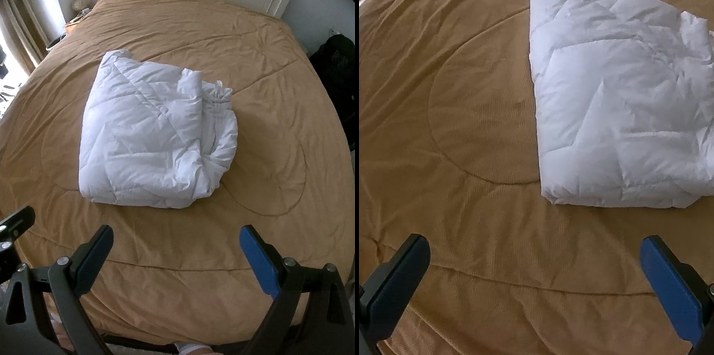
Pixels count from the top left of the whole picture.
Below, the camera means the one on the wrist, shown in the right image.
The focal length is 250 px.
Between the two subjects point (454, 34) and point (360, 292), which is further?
point (454, 34)

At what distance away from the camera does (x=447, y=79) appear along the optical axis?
1.276 ft

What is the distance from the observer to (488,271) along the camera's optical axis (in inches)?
13.02

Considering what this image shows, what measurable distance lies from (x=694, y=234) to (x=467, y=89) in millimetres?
430

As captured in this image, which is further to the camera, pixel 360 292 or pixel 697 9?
pixel 697 9

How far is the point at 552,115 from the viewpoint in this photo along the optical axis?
29.2 centimetres

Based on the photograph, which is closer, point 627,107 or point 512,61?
point 627,107

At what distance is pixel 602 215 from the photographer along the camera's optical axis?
0.345 m

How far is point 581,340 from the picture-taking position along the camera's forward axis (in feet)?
1.005

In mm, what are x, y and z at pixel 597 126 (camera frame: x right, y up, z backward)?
(66, 55, -265)

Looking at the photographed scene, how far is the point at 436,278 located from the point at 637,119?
33.7cm

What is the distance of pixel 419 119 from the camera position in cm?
37.7

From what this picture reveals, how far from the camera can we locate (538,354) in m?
0.298

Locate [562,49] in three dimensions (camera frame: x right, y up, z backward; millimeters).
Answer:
(34, 161, -291)

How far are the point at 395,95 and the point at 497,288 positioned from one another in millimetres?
360

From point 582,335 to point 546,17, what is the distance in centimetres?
46.1

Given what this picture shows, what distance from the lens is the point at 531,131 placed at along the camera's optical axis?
0.368m
